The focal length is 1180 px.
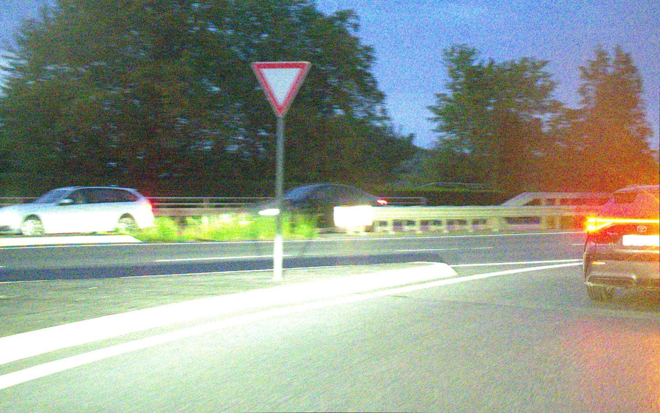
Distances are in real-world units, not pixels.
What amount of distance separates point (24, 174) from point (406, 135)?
81.1ft

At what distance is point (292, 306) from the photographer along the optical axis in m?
14.5

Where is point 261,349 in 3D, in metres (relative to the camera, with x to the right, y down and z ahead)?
(-0.62, 1.36, 10.97)

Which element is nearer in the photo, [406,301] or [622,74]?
[406,301]

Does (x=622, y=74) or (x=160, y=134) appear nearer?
(x=160, y=134)

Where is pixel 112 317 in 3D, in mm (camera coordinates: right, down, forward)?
(-2177, 1155, 11930)

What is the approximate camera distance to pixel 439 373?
9759 millimetres

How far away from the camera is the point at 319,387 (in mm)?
9065

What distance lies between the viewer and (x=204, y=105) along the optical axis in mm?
49999

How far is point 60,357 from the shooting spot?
10.2 meters

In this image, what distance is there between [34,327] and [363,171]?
4866 cm

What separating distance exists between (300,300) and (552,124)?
216 feet

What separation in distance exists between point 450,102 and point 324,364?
6858 cm

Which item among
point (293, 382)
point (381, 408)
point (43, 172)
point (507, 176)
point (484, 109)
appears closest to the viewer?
point (381, 408)

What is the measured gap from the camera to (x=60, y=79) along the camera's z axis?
52.6 meters

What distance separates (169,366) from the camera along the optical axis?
9.88 m

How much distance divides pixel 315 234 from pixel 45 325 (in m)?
18.3

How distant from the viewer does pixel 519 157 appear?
223 feet

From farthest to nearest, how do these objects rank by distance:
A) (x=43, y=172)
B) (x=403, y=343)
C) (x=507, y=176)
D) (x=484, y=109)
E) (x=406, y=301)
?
(x=484, y=109) → (x=507, y=176) → (x=43, y=172) → (x=406, y=301) → (x=403, y=343)

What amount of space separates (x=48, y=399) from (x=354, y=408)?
7.04 feet

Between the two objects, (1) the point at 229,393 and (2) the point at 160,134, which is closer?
(1) the point at 229,393

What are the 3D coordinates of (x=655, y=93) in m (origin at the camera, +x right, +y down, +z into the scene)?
(21.32, -7.08, 76.79)

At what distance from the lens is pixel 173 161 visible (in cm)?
5178
